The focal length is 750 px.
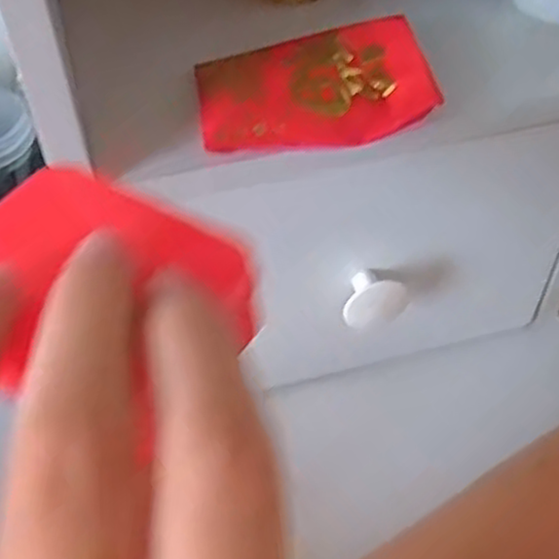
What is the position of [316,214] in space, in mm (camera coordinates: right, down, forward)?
(14, -24, 282)

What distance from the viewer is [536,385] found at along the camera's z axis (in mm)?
409

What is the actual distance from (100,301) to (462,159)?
0.659ft

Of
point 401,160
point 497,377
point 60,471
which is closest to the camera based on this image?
point 60,471

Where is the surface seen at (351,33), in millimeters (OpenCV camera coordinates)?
(26, -88, 268)

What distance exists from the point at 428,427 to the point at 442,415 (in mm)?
11

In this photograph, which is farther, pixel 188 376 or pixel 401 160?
pixel 401 160

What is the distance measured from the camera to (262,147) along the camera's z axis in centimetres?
24.6

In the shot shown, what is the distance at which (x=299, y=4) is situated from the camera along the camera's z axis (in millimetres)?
312

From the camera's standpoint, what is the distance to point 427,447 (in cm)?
42.7

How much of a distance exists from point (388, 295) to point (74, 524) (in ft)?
0.737

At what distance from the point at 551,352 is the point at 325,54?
22.0 centimetres

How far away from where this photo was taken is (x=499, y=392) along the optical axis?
0.414 metres

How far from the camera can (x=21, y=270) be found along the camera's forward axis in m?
0.140

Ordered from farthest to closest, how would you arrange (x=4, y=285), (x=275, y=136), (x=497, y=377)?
(x=497, y=377) > (x=275, y=136) > (x=4, y=285)

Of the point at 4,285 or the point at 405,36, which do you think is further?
the point at 405,36

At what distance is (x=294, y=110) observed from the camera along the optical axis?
248 mm

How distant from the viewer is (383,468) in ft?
1.400

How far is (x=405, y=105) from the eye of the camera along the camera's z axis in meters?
0.250

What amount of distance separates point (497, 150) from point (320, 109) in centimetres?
8.1

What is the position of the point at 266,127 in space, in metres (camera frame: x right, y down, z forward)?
(-0.004, -0.050, 0.245)

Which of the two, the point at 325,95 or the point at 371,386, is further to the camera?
the point at 371,386
